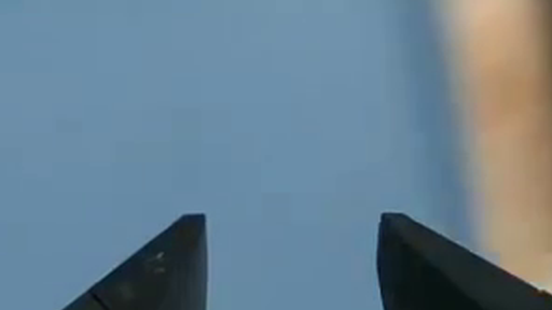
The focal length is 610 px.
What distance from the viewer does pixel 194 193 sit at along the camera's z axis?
0.30m

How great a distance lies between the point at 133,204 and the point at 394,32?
225 mm

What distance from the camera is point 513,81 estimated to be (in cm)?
52.4

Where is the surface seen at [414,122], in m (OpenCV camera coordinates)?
(0.095, -0.023, 0.426)

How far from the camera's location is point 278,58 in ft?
1.12

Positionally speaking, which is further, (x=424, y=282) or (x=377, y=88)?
(x=377, y=88)

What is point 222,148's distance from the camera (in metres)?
0.31

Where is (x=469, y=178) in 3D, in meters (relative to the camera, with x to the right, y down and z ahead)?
(0.145, 0.017, 0.466)

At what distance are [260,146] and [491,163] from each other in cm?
25.1

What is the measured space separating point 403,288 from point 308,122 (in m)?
0.26

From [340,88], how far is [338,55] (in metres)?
0.02

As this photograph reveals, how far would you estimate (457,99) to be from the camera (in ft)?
1.53

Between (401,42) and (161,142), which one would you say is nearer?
(161,142)

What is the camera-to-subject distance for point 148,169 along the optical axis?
28.1cm

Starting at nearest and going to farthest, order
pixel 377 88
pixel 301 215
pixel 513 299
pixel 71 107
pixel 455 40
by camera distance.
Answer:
1. pixel 513 299
2. pixel 71 107
3. pixel 301 215
4. pixel 377 88
5. pixel 455 40

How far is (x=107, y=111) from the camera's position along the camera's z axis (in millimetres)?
270

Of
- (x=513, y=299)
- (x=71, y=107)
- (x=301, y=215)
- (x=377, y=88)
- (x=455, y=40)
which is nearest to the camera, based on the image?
(x=513, y=299)

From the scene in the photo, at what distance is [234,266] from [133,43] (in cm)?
12.3

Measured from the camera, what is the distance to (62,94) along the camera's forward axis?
256 millimetres

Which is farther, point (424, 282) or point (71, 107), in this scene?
point (71, 107)

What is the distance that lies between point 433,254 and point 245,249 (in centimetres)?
23.7

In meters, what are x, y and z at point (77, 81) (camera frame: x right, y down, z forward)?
(-0.088, -0.033, 0.261)

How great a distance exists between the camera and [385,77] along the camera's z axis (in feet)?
1.33
